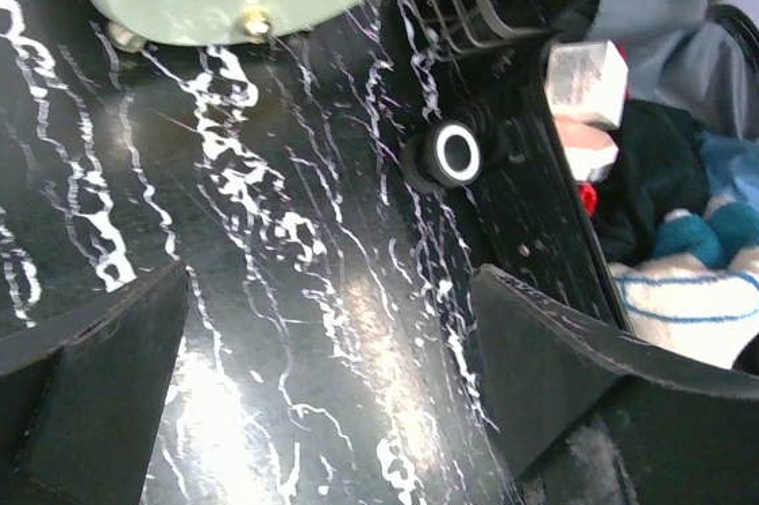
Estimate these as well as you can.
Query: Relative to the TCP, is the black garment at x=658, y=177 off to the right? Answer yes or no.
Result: yes
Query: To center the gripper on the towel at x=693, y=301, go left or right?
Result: right
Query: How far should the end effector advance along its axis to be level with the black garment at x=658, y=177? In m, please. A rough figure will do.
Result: 0.20 meters
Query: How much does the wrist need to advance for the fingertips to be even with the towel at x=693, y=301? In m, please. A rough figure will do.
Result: 0.11 meters
